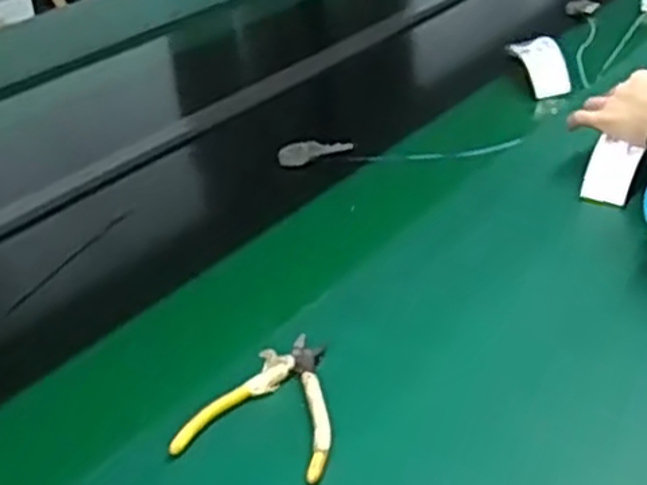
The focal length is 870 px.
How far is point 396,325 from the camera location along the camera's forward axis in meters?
0.727

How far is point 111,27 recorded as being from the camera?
201.2 centimetres

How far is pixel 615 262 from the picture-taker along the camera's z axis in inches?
30.90

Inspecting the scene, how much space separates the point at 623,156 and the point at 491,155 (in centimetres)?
17.0

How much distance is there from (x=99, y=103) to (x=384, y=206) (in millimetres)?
977

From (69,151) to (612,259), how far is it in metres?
1.204

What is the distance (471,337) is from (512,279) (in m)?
0.094

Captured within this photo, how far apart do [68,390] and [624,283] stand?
0.469 meters

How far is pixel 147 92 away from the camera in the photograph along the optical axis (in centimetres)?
175.7

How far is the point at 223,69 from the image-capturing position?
185.0 centimetres

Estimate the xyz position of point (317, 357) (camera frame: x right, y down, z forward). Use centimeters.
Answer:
(-0.5, 9.0, 68.0)

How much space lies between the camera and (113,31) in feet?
6.618

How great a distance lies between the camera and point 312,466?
1.892 feet

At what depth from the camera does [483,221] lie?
86.4 cm

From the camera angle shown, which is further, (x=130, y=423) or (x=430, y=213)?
(x=430, y=213)

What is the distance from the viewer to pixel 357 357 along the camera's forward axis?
684mm

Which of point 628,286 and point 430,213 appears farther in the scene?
point 430,213

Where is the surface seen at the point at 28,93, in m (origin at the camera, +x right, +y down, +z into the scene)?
(-0.537, -0.272, 1.574)

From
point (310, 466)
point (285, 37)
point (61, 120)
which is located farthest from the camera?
point (285, 37)

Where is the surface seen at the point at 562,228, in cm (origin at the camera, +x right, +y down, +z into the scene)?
(23.0, -1.4, 84.3)

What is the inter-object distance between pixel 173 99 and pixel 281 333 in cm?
117.4

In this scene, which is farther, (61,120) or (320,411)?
(61,120)

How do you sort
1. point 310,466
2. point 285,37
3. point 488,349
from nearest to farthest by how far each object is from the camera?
point 310,466 < point 488,349 < point 285,37
